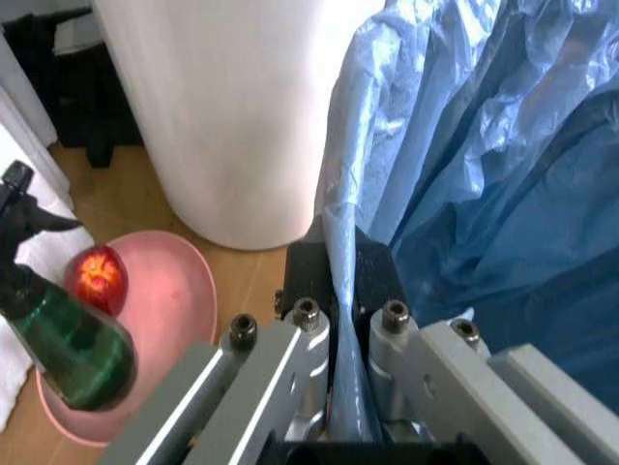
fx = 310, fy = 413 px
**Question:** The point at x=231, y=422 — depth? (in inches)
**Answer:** I'd estimate 2.4 in.

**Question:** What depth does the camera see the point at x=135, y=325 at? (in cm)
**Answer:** It's about 40.8 cm away.

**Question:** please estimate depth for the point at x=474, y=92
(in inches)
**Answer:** I'd estimate 7.1 in.

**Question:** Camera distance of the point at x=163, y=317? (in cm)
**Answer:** It's 41.5 cm away.

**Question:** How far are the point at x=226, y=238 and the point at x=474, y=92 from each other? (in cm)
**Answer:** It's about 35.9 cm.

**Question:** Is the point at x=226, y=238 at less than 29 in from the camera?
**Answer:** yes

